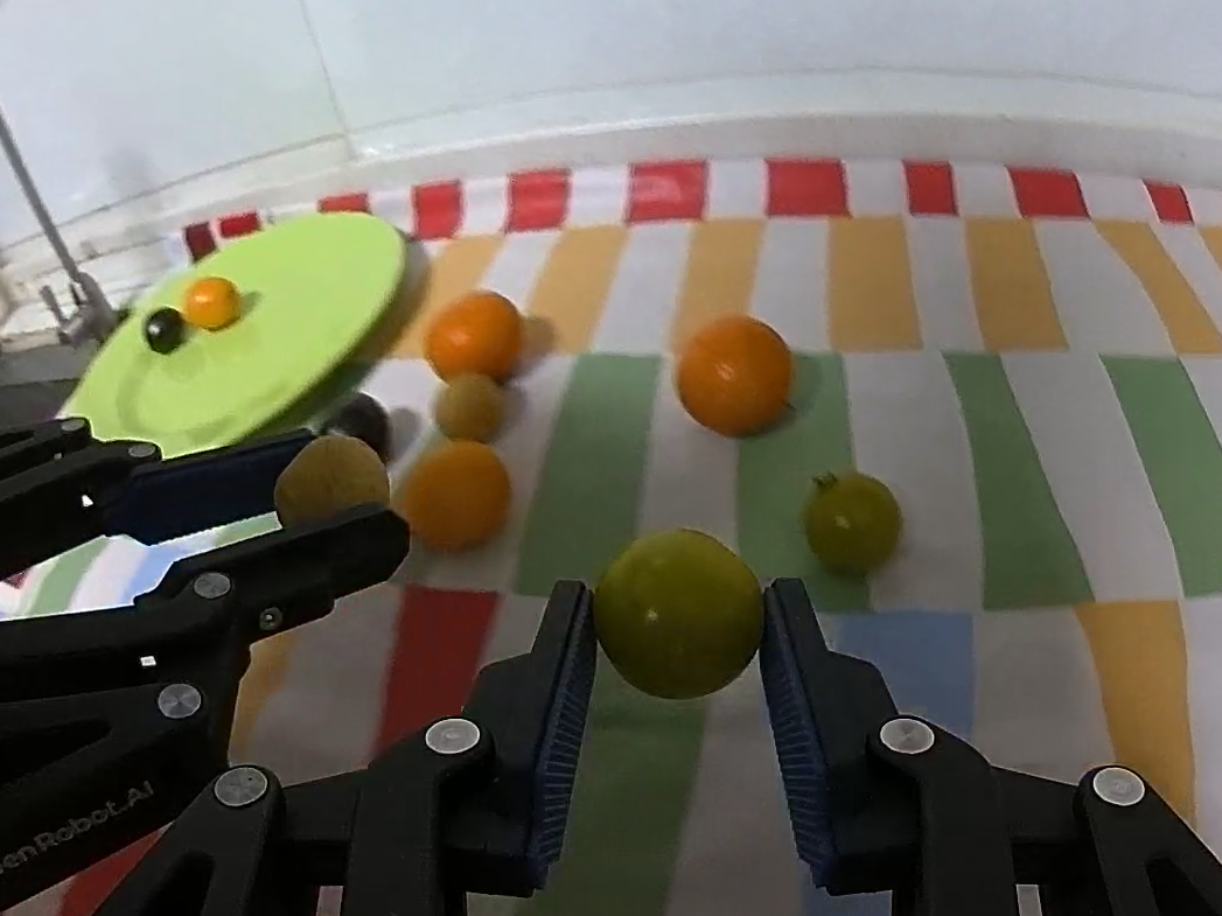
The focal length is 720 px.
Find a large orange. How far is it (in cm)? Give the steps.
Pixel: (734, 365)
Endpoints: (734, 315), (734, 435)
Size in pixels = 435 − 315 = 120 px
Real size ≈ 4.0 cm
Depth = focal length × real size ÷ size in pixels = 720 × 4.0 ÷ 120 = 24.0 cm
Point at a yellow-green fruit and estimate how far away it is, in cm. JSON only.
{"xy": [332, 476], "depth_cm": 14.3}
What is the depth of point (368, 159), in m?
0.400
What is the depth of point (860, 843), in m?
0.064
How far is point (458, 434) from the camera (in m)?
0.254
